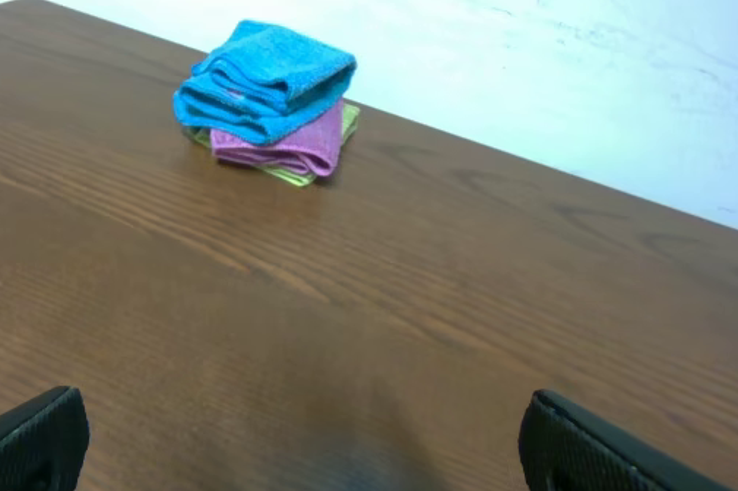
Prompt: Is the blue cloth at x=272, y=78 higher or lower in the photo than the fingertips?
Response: higher

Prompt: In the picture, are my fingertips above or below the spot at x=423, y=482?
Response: above

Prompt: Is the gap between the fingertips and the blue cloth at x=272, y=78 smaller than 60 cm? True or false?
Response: true

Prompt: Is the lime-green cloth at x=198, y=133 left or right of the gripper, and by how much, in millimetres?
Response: left: 93 mm

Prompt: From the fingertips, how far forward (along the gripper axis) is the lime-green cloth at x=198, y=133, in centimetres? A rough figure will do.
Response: around 36 cm

